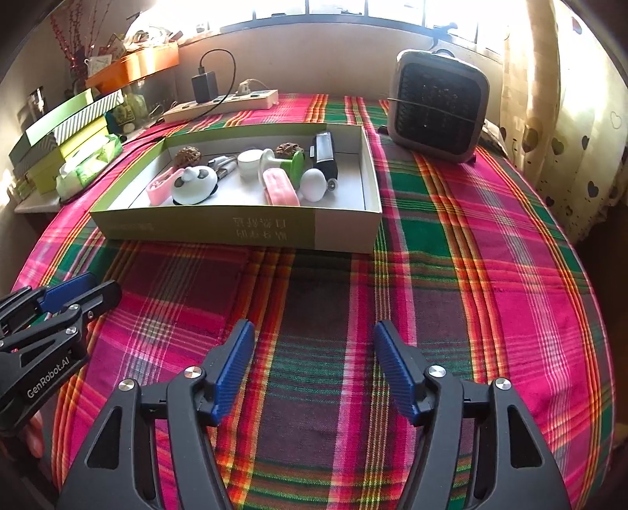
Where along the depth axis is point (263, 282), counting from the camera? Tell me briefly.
The depth of point (263, 282) is 145 mm.
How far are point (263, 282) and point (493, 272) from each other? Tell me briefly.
The Euclidean distance from point (263, 282) to point (493, 272) measures 167 mm.
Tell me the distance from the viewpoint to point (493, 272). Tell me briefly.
Point (493, 272) is at a depth of 146 mm.
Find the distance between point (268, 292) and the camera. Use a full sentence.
The distance from the camera to point (268, 292) comes out to 141 mm.
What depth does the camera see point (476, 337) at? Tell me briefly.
The depth of point (476, 337) is 117 mm.
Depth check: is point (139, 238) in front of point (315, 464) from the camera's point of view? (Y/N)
N.
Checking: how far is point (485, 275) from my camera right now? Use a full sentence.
The distance from the camera to point (485, 275) comes out to 144 mm.
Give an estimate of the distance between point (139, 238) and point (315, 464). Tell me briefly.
As the crow flies, point (139, 238) to point (315, 464) is 202 mm.
